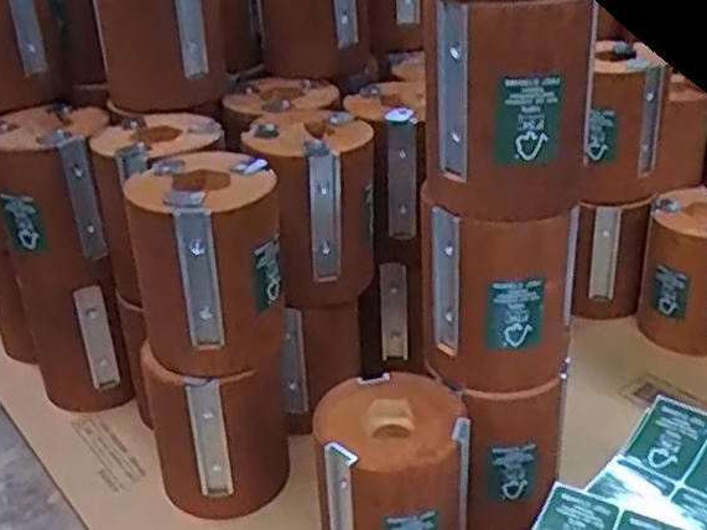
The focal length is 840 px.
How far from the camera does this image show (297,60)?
0.610 m

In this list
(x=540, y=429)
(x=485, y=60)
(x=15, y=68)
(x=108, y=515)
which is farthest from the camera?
(x=15, y=68)

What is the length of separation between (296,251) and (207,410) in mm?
106

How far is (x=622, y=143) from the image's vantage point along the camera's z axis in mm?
615

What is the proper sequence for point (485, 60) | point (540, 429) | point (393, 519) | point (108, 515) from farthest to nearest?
point (108, 515) → point (540, 429) → point (393, 519) → point (485, 60)

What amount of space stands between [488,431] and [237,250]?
0.164m

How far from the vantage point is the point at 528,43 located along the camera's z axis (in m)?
0.367

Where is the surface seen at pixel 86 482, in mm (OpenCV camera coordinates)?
(-174, 141, 542)

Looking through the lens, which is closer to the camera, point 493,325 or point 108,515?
point 493,325

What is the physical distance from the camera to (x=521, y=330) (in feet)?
1.405

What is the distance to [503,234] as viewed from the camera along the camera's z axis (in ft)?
1.315

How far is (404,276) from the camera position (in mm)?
579

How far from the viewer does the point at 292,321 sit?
531 millimetres

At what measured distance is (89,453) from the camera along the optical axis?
0.559 meters

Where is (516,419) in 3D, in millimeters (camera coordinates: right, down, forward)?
(88, 83, 450)

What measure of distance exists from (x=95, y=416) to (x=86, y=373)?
32mm

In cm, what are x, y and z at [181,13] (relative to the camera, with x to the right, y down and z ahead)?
(-11.1, -16.3, 54.1)

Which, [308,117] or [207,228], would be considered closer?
[207,228]

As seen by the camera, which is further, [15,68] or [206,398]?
[15,68]

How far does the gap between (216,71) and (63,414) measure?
10.44 inches

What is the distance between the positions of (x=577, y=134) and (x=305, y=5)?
27.7 cm

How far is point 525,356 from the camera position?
17.22 inches

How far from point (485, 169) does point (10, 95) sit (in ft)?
1.211
